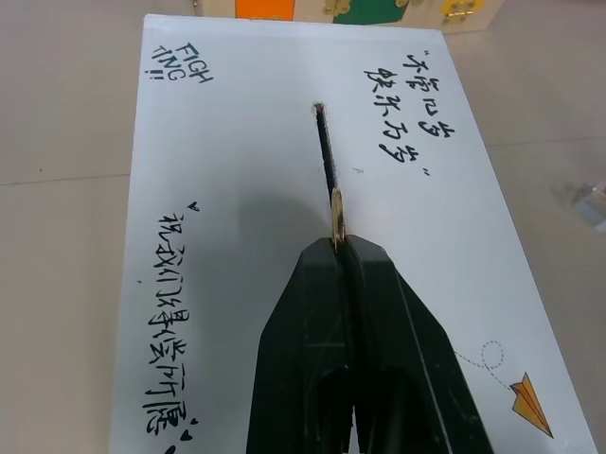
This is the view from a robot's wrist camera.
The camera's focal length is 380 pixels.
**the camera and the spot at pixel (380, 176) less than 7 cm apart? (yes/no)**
No

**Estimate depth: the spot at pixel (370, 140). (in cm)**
13.4 cm.

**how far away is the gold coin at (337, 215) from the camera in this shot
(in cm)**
10.7 cm.

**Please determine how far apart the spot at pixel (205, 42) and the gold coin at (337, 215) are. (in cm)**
Close to 9.2 cm.

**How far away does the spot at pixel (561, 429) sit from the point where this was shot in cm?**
Its depth is about 10.0 cm.

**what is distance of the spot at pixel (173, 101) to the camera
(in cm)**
Maybe 13.2 cm.

